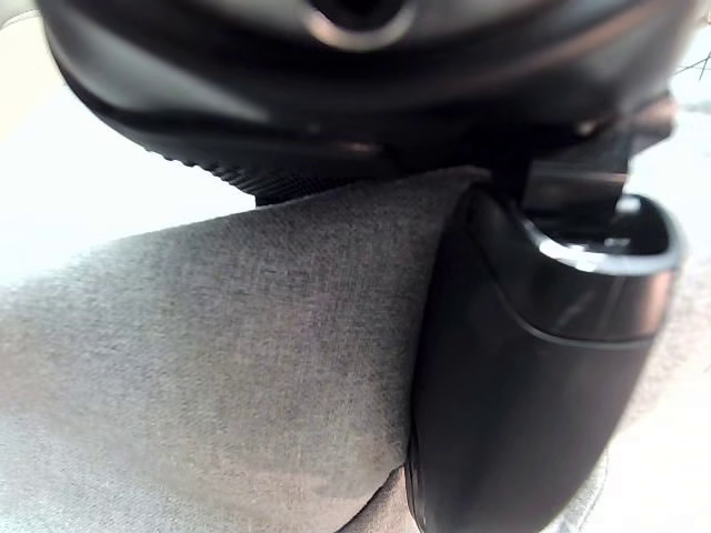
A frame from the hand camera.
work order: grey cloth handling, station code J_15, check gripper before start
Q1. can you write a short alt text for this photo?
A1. close-up of black gripper parts against grey cloth, with a bright, washed-out background.

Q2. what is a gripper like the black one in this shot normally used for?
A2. it's used for grabbing and holding things so they can be moved.

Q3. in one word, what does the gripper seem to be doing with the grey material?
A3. grasping

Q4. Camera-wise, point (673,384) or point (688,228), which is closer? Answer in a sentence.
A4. Point (688,228) is closer to the camera.

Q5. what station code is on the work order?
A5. station code J_15

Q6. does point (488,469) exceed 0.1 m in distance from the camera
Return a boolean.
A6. false

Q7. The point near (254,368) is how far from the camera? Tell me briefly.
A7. Looks like 0.067 m.

